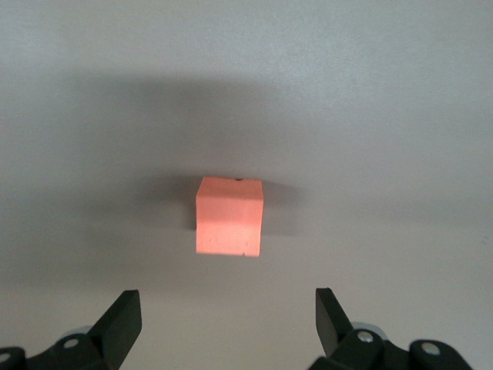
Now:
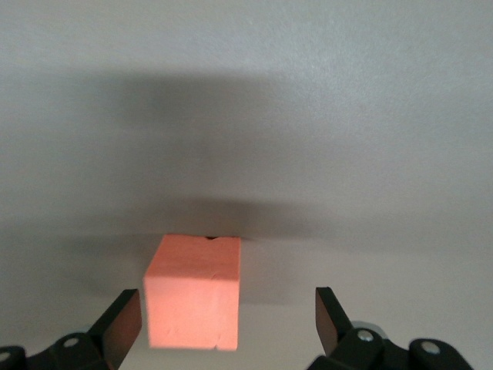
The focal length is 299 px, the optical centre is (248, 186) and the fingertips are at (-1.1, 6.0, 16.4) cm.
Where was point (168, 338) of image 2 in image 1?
[209, 246]
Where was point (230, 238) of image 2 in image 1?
[253, 180]
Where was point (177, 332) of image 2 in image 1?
[216, 241]
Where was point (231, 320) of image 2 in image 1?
[256, 231]
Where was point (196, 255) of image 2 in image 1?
[230, 187]
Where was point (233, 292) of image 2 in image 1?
[258, 209]
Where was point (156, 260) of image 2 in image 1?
[202, 189]
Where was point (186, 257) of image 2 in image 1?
[223, 188]
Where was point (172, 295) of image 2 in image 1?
[214, 210]
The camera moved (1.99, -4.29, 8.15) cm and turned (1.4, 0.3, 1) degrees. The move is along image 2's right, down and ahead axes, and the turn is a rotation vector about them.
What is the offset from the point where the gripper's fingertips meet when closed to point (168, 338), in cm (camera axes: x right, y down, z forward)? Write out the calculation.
Same point in image 1: (209, 246)
Lens distortion: small
With the camera's turn undone = (209, 246) rotated by (-1.4, -0.3, -1) degrees = (208, 254)
Shift in y = 254 − 338 = -84 px
Pixels from centre = 254 − 186 = 68 px
Depth = (focal length × move down − pixels from centre × move ahead) / shift = (299 × (-4.29) − 68 × 8.15) / (-84) = (-1282.71 − 554.2) / (-84) = -1836.91 / (-84) = 21.9 cm
Right of the camera = (x − centre x) × depth / focal length = (168 − 248) × 21.9 / 299 = -5.9 cm
Down from the camera = (y − centre y) × depth / focal length = (338 − 186) × 21.9 / 299 = 11.1 cm
From the fingertips = (right, down, depth) − fingertips = (-5.9, 11.1, 21.9) − (-1.1, 6.0, 16.4) = (-4.8, 5.1, 5.5) cm
Would closing now pinch that exact spot? no
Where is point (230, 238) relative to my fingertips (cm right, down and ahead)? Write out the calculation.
Same point in image 1: (253, 180)
Lens distortion: small
With the camera's turn undone = (253, 180) rotated by (-1.4, -0.3, -1) degrees = (251, 187)
Shift in y = 187 − 238 = -51 px
Pixels from centre = 187 − 186 = 1 px
Depth = (focal length × move down − pixels from centre × move ahead) / shift = (299 × (-4.29) − 1 × 8.15) / (-51) = (-1282.71 − 8.15) / (-51) = -1290.86 / (-51) = 25.3 cm
Right of the camera = (x − centre x) × depth / focal length = (230 − 248) × 25.3 / 299 = -1.5 cm
Down from the camera = (y − centre y) × depth / focal length = (238 − 186) × 25.3 / 299 = 4.4 cm
From the fingertips = (right, down, depth) − fingertips = (-1.5, 4.4, 25.3) − (-1.1, 6.0, 16.4) = (-0.4, -1.6, 8.9) cm
Would closing now pinch that exact spot? no
